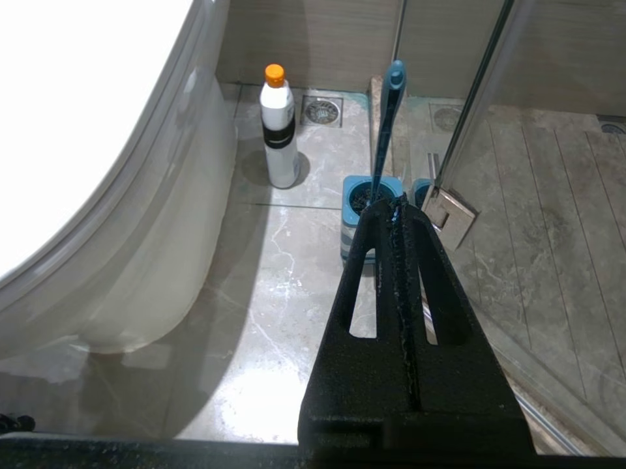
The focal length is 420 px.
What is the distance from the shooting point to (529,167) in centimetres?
39.1

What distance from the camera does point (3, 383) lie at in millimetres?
729

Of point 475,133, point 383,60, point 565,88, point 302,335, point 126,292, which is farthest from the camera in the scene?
point 383,60

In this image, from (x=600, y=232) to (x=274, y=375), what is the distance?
1.759 feet

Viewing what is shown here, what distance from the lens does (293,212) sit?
886mm

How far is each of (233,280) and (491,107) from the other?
22.42 inches

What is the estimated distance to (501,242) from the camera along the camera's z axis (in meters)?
0.483

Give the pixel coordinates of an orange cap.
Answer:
(275,75)

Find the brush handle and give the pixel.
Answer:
(388, 124)

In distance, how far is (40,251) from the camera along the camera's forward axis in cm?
35.7

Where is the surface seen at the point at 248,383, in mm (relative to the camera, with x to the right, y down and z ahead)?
(-107, 250, 713)

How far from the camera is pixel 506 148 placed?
396 millimetres

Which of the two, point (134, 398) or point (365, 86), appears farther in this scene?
point (365, 86)

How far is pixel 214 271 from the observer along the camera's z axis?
2.667ft

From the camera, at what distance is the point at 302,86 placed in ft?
3.517

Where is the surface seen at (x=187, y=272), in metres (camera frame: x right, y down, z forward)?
(-0.223, 0.069, 0.776)

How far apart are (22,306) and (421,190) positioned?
45.8 cm

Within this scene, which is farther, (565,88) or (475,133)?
(475,133)

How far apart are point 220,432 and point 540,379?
1.674 feet
